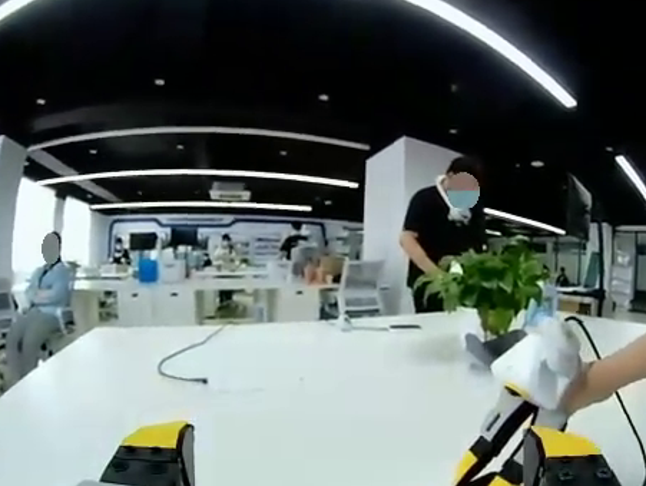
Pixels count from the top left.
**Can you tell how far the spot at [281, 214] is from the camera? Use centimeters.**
I'd say 527.9 centimeters.

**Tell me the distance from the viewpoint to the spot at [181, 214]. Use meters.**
5.018 meters or so.

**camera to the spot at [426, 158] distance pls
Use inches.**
Around 133.1 inches.

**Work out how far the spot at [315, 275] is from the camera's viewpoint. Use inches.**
About 120.6 inches from the camera.

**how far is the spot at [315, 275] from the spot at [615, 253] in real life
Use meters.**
I'd say 6.177 meters.

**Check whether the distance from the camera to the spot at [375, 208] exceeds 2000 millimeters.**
Yes

